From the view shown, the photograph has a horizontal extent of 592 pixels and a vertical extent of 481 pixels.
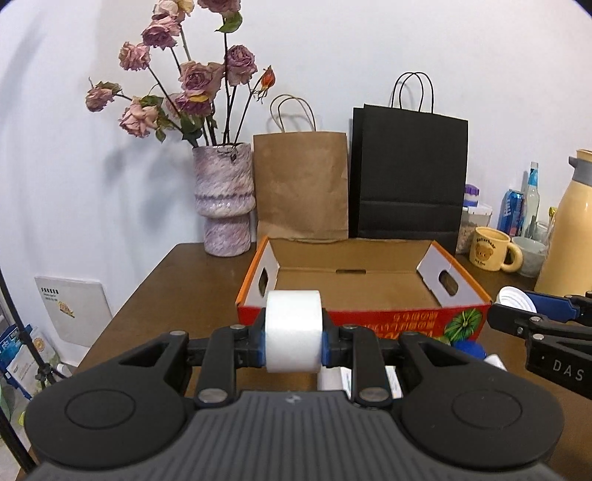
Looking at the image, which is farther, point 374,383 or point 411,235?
point 411,235

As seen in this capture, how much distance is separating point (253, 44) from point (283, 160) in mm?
306

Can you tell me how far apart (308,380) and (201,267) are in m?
0.357

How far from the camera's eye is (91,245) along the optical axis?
2.339ft

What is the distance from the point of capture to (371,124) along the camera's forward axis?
50.0 centimetres

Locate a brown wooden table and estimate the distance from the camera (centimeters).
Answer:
(178, 292), 46.0 centimeters

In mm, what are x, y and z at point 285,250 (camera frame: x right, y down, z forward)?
(-18, 6, 522)

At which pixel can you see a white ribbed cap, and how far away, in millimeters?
[514, 298], 160 millimeters

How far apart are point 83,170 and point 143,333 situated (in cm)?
60.1

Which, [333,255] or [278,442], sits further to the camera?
[333,255]

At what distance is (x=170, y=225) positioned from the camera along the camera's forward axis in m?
0.692

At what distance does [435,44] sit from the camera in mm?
501

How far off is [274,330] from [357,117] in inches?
22.04

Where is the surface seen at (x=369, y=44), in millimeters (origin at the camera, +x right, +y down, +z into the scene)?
(179, -485, 516)

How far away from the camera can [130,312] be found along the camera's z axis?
393mm

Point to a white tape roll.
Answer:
[293,329]

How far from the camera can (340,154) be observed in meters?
0.574

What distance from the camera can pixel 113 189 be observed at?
65.0 cm

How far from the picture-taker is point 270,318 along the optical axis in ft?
0.372

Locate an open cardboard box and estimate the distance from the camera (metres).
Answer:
(370,292), 0.462 metres

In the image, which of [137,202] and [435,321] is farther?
[137,202]
